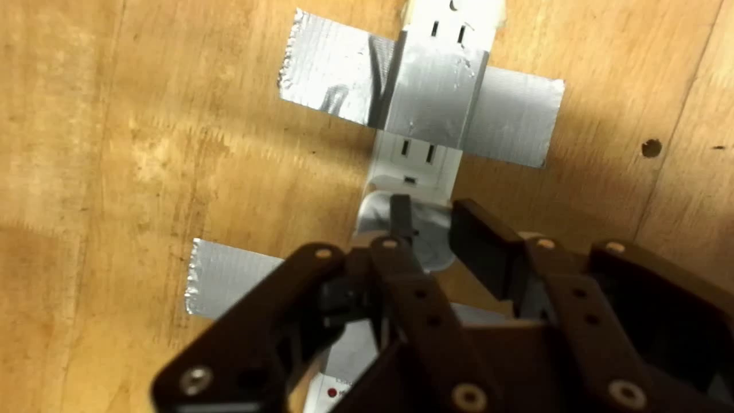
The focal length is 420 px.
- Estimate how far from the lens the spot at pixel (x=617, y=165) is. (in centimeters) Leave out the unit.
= 22.8
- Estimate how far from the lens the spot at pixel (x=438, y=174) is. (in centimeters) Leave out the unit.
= 21.1
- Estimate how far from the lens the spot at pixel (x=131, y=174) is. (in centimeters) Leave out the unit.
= 24.8
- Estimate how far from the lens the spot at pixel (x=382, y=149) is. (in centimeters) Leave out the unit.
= 21.0
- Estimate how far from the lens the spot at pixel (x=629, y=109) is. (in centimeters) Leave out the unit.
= 22.4
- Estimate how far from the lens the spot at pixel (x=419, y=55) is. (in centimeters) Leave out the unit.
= 20.1
